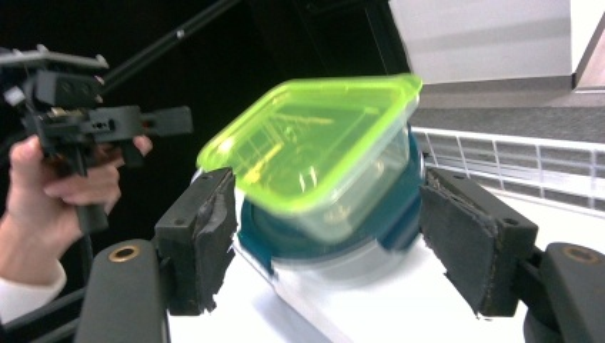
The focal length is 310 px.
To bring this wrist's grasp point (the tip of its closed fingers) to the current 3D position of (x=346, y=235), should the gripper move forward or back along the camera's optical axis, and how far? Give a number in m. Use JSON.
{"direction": "forward", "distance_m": 0.079}

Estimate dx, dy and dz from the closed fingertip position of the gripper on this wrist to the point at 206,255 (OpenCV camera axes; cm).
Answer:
(-3.2, 1.4, -3.7)

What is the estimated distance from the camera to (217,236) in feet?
0.27

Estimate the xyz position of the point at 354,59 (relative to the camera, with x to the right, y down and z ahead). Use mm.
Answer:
(247, -525, 1456)

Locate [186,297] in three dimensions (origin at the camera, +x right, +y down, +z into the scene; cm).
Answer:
(-2.7, 3.0, 7.3)

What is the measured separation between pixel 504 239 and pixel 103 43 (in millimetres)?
1332

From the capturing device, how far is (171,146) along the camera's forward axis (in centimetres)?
127.8

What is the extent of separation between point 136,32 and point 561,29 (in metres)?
1.73

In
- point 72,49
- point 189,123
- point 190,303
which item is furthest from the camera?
point 72,49

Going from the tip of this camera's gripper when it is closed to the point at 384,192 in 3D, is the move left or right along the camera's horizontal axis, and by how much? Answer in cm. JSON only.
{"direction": "right", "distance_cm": 4.4}

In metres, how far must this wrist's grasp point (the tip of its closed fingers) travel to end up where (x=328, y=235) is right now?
0.09

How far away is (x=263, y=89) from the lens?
147.2cm

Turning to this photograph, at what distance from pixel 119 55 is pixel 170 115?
1.04 m

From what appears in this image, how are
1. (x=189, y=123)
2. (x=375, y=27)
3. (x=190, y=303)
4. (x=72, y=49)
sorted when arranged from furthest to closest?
(x=375, y=27), (x=72, y=49), (x=189, y=123), (x=190, y=303)

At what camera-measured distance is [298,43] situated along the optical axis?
4.959 feet

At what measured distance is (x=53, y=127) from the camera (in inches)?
8.95

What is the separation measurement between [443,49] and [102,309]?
6.499ft

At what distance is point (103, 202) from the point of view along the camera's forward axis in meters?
0.32

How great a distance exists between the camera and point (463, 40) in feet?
5.27

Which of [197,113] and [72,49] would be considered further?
[197,113]

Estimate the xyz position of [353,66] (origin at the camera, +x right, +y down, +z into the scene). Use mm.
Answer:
(246, -503, 1492)

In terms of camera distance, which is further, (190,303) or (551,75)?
(551,75)

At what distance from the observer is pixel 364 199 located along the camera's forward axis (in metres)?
0.19

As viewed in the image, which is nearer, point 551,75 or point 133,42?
point 133,42

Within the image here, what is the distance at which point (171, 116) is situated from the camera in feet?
0.97

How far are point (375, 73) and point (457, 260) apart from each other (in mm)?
1478
